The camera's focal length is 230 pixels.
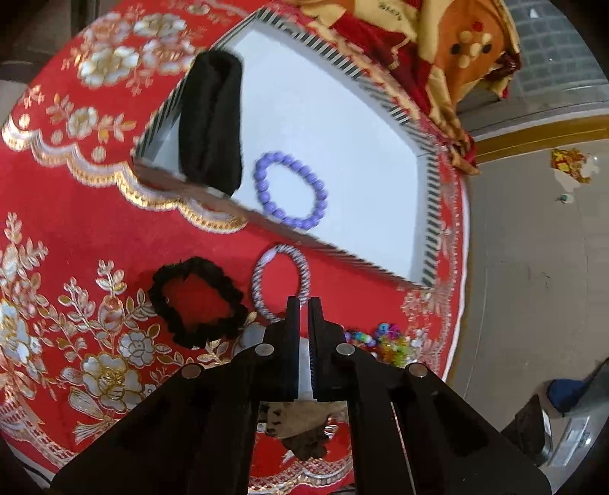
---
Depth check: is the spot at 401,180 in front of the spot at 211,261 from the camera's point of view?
no
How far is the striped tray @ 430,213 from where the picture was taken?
30.0 cm
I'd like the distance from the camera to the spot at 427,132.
39.6 cm
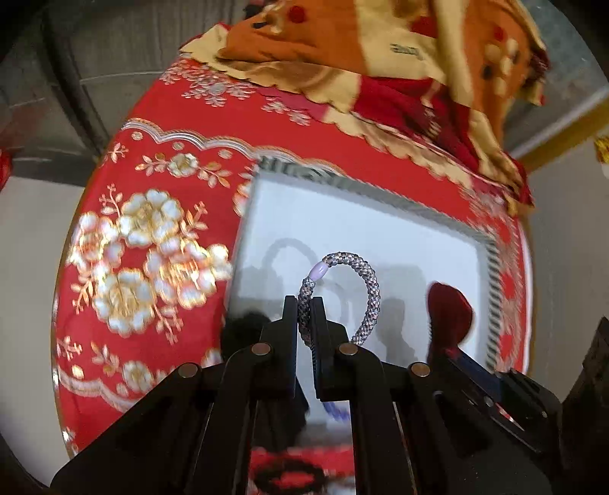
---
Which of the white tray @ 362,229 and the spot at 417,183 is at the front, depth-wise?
the white tray @ 362,229
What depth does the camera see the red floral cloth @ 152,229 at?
17.4 cm
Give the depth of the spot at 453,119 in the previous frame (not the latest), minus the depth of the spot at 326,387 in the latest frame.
33.1 cm
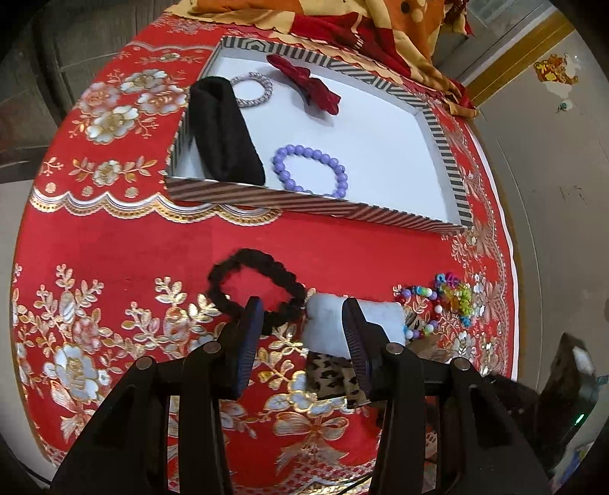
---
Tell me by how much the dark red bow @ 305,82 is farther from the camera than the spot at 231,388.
15.4 cm
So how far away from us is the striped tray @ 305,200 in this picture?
17.1 cm
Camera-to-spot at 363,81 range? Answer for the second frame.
25.0 cm
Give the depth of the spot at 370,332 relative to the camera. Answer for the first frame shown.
24.7 cm
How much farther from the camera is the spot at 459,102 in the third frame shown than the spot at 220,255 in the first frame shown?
26.2 cm
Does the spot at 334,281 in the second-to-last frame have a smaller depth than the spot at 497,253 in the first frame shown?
yes
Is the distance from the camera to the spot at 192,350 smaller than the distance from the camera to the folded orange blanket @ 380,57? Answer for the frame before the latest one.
yes
